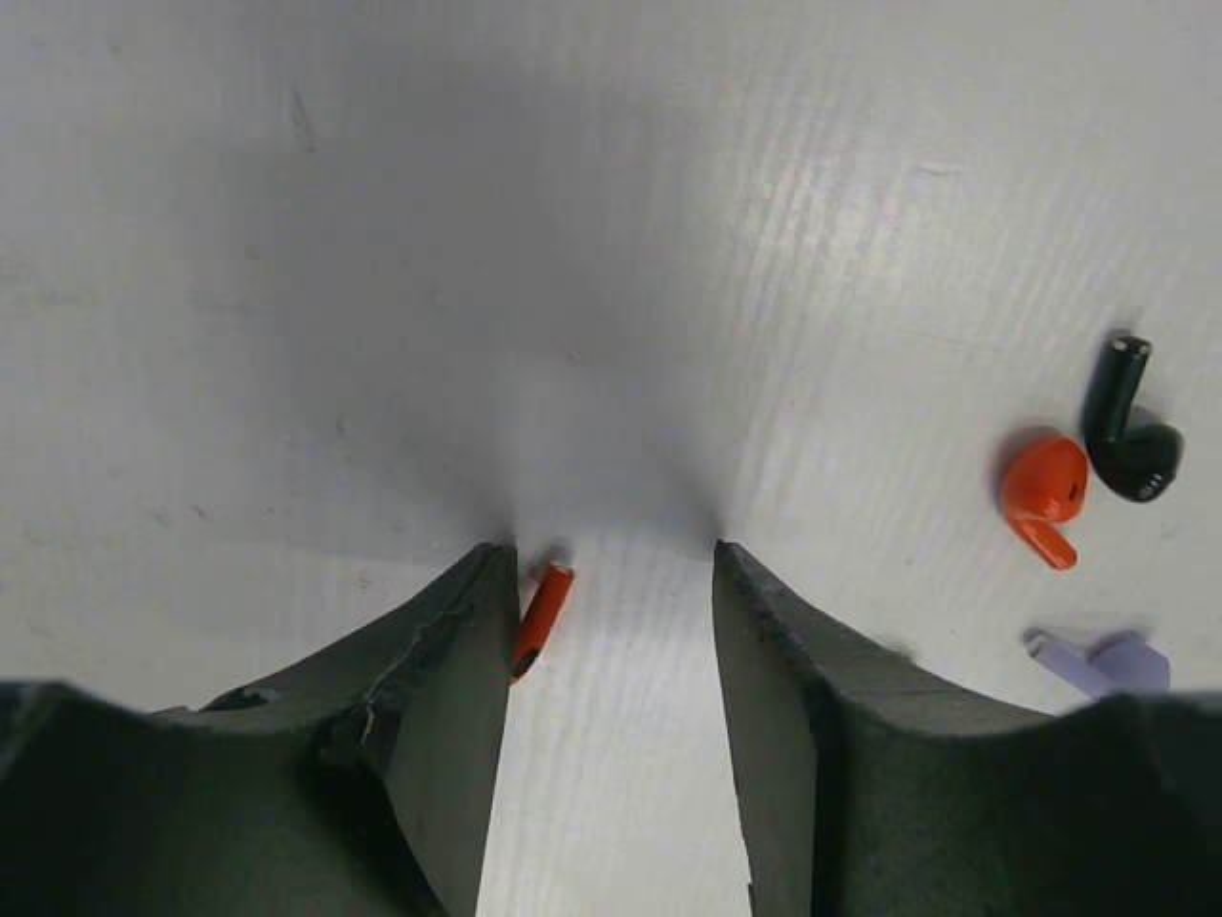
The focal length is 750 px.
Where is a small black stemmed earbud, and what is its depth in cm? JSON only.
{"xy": [1135, 463], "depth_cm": 13.9}
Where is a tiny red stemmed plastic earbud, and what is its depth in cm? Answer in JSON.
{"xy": [1045, 478], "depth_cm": 13.9}
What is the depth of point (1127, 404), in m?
0.136
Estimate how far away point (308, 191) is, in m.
0.115
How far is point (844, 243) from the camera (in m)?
0.123
